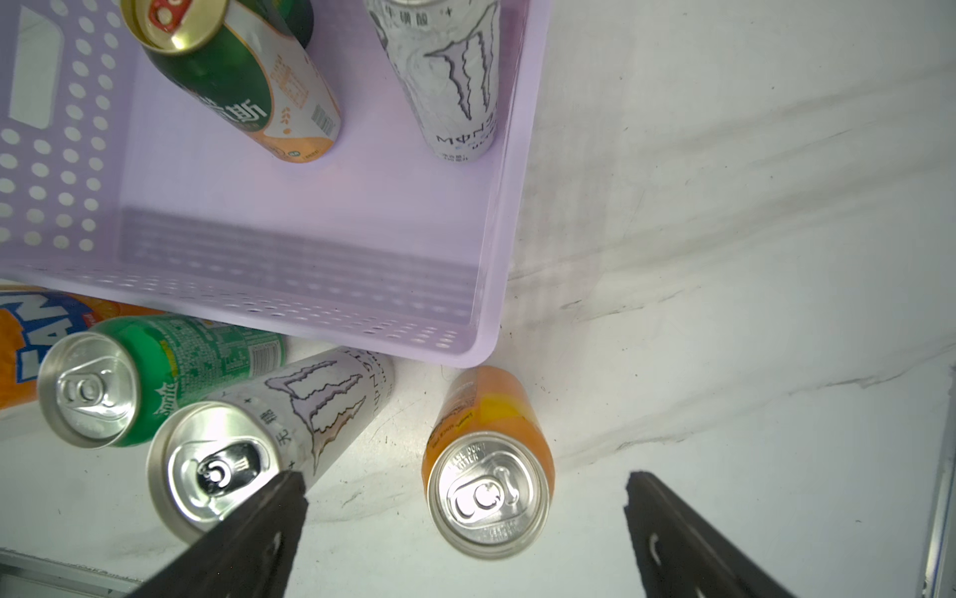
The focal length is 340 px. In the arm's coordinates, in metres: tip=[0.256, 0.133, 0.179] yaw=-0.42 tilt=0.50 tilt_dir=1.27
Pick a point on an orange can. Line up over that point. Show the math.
Orange can: at (489, 462)
Where the gripper would land: (475, 424)
Error right in the picture: about 0.007 m
Error up in the picture: about -0.015 m
Picture right, in the arm's axes = (cos(yaw), sin(yaw)) = (cos(-0.42), sin(-0.42)) = (0.913, -0.408)
Picture up, in the arm's axes = (-sin(yaw), cos(yaw)) = (0.408, 0.913)
Move = error right * picture right + error up * picture up = 0.007 * (0.913, -0.408) + (-0.015) * (0.408, 0.913) = (0.000, -0.017) m
Goal = tip + move = (0.256, 0.133) + (0.000, -0.017) = (0.256, 0.116) m
Distance to move = sqrt(0.000^2 + (-0.017)^2) = 0.017 m
Lined up before moving (within 0.02 m)? 0.017 < 0.02, so yes
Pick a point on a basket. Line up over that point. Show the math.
Basket: at (356, 247)
Where the gripper would land: (475, 424)
Error right in the picture: about -0.100 m
Error up in the picture: about 0.093 m
Picture right, in the arm's axes = (cos(yaw), sin(yaw)) = (cos(-0.42), sin(-0.42)) = (0.913, -0.408)
Picture up, in the arm's axes = (-sin(yaw), cos(yaw)) = (0.408, 0.913)
Move = error right * picture right + error up * picture up = -0.100 * (0.913, -0.408) + 0.093 * (0.408, 0.913) = (-0.053, 0.126) m
Goal = tip + move = (0.256, 0.133) + (-0.053, 0.126) = (0.203, 0.259) m
Distance to move = sqrt((-0.053)^2 + 0.126^2) = 0.137 m
Lined up before moving (within 0.02 m)? 0.137 >= 0.02, so no
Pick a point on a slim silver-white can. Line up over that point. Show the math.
Slim silver-white can: at (439, 38)
Where the gripper would land: (475, 424)
Error right in the picture: about -0.015 m
Error up in the picture: about 0.147 m
Picture right, in the arm's axes = (cos(yaw), sin(yaw)) = (cos(-0.42), sin(-0.42)) = (0.913, -0.408)
Picture up, in the arm's axes = (-sin(yaw), cos(yaw)) = (0.408, 0.913)
Move = error right * picture right + error up * picture up = -0.015 * (0.913, -0.408) + 0.147 * (0.408, 0.913) = (0.046, 0.140) m
Goal = tip + move = (0.256, 0.133) + (0.046, 0.140) = (0.302, 0.273) m
Distance to move = sqrt(0.046^2 + 0.140^2) = 0.147 m
Lined up before moving (within 0.02 m)? 0.147 >= 0.02, so no
